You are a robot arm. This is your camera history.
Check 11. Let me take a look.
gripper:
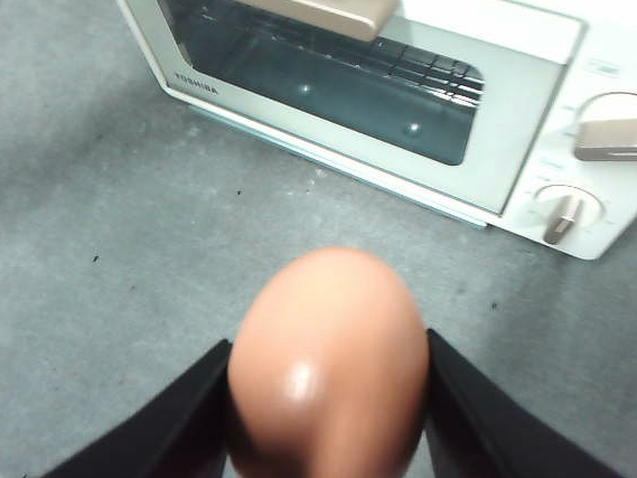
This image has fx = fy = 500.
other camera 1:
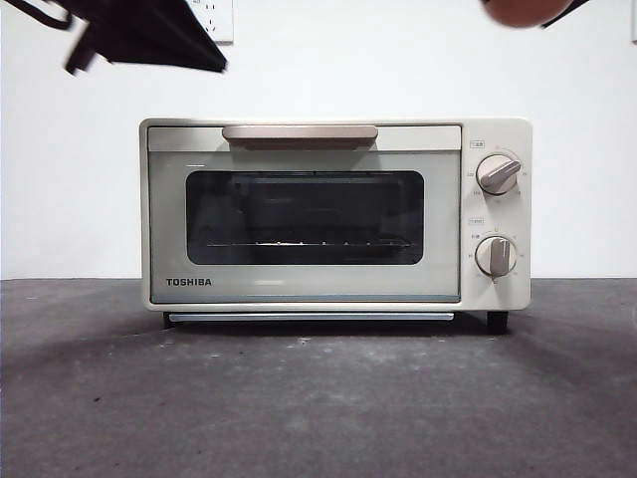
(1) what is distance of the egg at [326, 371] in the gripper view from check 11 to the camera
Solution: Around 86 millimetres
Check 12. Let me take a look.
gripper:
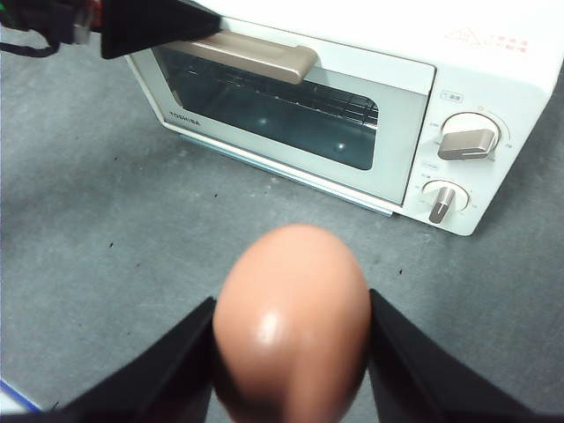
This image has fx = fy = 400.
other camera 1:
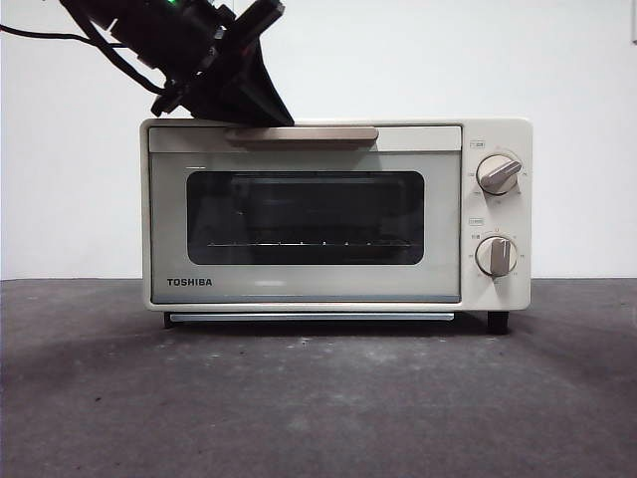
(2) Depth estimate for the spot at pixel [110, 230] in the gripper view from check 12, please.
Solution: Around 438 millimetres
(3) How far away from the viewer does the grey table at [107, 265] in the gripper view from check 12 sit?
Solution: Around 416 millimetres
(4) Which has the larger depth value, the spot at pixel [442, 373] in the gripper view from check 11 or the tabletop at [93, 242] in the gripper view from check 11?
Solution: The tabletop at [93, 242] in the gripper view from check 11
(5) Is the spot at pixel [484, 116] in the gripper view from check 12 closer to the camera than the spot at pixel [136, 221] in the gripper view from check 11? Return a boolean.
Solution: True
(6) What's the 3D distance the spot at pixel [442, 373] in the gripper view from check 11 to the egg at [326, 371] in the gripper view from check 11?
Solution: Around 25 millimetres
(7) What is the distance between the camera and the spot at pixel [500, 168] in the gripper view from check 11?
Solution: Around 301 millimetres
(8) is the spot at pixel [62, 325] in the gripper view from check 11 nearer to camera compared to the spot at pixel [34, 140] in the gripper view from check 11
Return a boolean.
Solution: True
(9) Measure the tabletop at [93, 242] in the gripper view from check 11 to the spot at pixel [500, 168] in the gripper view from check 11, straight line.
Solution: Around 310 millimetres
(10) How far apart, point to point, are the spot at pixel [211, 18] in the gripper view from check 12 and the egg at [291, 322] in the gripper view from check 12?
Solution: Around 259 millimetres
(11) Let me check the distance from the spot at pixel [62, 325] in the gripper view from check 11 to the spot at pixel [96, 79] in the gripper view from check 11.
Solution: Around 247 millimetres
